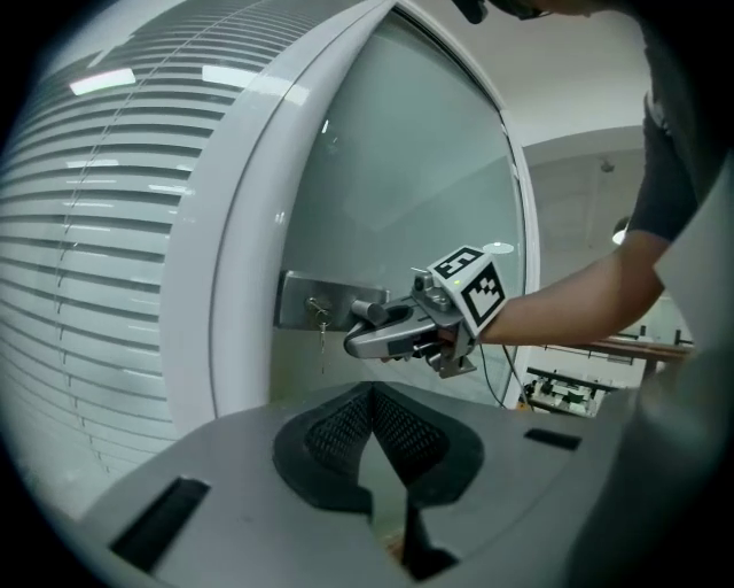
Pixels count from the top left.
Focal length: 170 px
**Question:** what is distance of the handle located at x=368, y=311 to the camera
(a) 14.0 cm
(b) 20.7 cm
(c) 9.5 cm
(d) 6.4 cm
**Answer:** (b) 20.7 cm

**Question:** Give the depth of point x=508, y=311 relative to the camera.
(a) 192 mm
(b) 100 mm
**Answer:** (a) 192 mm

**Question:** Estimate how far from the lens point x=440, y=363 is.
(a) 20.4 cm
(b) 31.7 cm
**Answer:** (a) 20.4 cm

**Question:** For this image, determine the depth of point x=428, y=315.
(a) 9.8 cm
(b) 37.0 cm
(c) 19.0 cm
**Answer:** (c) 19.0 cm

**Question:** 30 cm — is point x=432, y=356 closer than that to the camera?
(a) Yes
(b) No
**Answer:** (a) Yes

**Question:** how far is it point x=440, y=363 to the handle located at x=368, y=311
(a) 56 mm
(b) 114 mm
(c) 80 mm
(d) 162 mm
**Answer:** (b) 114 mm

